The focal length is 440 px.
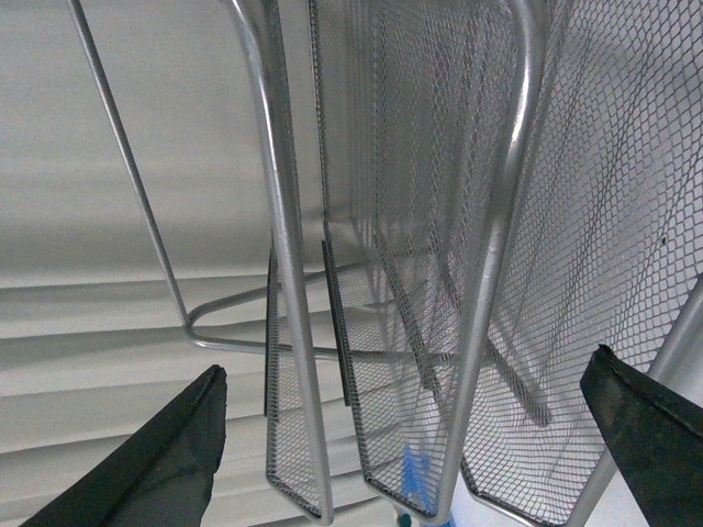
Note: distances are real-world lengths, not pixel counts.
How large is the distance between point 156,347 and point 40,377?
0.132 meters

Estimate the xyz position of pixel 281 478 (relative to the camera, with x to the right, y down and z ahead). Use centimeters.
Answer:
(-4.0, 11.8, 24.6)

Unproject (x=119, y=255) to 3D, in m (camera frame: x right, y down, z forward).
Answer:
(-0.240, -0.014, 0.449)

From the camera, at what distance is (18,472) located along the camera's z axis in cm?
56.2

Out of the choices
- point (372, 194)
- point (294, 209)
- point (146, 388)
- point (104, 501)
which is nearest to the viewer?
point (104, 501)

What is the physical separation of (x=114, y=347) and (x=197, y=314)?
0.188m

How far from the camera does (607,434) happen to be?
92mm

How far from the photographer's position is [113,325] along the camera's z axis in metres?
0.478

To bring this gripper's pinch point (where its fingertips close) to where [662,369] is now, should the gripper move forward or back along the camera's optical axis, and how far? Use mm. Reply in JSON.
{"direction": "forward", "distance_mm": 50}

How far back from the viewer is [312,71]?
387 millimetres

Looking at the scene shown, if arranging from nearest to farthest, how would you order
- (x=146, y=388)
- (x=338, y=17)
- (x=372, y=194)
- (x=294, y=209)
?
(x=294, y=209) < (x=338, y=17) < (x=372, y=194) < (x=146, y=388)

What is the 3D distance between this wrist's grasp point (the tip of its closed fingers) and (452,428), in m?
0.078

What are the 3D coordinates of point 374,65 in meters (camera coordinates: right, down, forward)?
(0.019, -0.173, 0.371)

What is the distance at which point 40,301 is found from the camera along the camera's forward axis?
17.86 inches

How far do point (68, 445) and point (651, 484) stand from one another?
66.7 centimetres

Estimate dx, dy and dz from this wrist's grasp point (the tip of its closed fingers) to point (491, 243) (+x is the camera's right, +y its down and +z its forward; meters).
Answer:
(0.030, -0.029, 0.019)

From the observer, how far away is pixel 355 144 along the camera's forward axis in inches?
17.07

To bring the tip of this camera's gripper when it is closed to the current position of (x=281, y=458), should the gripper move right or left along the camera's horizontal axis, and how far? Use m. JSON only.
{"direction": "left", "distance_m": 0.049}

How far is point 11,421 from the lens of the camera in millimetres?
521

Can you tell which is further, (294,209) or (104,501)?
(294,209)

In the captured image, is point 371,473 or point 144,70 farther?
point 144,70

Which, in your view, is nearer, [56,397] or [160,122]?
[160,122]

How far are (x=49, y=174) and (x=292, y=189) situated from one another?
1.278 feet

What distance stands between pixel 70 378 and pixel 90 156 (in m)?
0.270

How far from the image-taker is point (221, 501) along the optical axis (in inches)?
27.81

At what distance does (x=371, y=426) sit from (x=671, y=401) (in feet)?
0.689

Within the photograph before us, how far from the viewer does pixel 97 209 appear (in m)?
0.422
